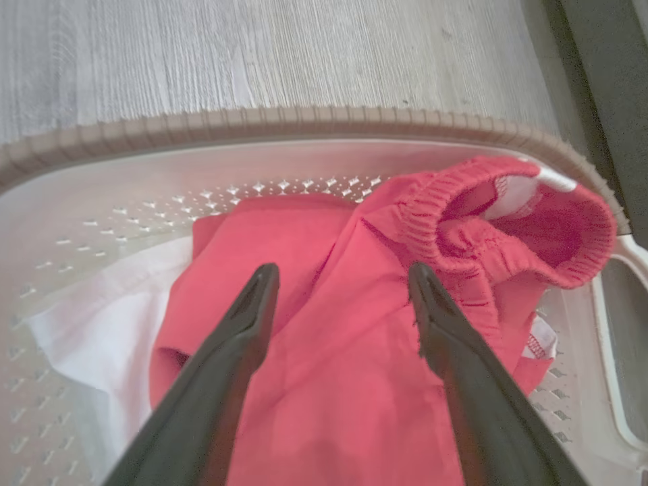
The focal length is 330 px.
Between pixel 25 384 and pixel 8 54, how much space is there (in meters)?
0.26

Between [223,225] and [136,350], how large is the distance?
8.8cm

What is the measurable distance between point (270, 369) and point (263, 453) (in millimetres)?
29

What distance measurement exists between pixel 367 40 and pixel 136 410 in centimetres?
33.7

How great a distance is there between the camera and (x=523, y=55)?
339 mm

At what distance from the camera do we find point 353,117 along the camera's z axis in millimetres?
126

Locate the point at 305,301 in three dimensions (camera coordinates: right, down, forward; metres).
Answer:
(-0.007, 0.023, 0.135)

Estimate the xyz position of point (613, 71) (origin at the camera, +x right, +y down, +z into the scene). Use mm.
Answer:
(250, -149, 252)

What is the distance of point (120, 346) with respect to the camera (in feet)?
0.59

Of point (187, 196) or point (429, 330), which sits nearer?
point (429, 330)

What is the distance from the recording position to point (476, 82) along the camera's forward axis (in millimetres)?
322

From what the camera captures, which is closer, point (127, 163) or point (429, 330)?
point (429, 330)

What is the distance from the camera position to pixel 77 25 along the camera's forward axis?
261 millimetres

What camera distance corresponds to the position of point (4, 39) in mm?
251

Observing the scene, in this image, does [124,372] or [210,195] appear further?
[124,372]

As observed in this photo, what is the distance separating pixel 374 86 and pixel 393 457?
290 mm

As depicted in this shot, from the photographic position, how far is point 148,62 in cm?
26.7

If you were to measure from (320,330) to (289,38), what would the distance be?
272mm

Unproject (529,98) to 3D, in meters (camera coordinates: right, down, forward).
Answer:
(0.223, -0.157, 0.333)

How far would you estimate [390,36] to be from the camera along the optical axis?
31.0 centimetres

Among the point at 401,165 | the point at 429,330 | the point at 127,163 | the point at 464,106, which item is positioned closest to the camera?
the point at 429,330

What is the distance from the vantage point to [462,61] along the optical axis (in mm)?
323

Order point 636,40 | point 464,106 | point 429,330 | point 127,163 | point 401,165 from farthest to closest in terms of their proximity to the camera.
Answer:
point 464,106 > point 636,40 > point 401,165 > point 127,163 > point 429,330
